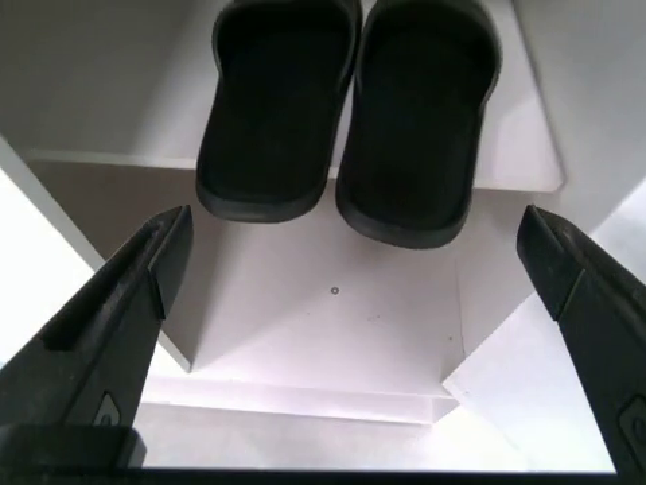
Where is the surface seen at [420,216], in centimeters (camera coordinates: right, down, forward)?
(5.0, -1.3, 22.5)

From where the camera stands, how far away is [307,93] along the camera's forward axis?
0.856 feet

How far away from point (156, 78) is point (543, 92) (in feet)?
0.829

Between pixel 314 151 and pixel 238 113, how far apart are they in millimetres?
52

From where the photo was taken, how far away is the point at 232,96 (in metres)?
0.262

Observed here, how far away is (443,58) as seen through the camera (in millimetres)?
265

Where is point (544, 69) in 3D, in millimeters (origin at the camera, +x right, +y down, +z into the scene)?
(145, -113, 284)

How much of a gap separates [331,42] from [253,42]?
48 millimetres

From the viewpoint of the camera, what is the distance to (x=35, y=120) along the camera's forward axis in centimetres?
26.8

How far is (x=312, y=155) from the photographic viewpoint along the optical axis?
24.7 centimetres

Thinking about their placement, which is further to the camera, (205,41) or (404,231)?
(205,41)

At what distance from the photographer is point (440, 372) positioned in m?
0.414

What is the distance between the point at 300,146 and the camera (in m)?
0.249

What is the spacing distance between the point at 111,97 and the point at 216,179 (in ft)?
0.337

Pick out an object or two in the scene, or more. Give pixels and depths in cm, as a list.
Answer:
- slippers (404,128): 24.9 cm

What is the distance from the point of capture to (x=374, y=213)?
229 millimetres
